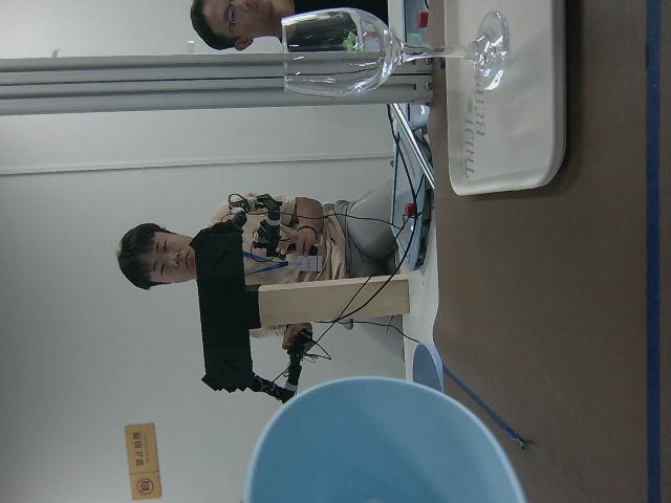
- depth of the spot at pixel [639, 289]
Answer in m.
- ~0.29 m.
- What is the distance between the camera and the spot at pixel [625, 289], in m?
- ~0.30 m.
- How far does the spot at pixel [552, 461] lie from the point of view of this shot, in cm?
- ~40 cm.
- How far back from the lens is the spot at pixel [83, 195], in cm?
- ~238 cm.
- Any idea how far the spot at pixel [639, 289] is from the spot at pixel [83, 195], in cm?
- ~255 cm.
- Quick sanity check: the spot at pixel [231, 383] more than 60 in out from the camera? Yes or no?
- No.
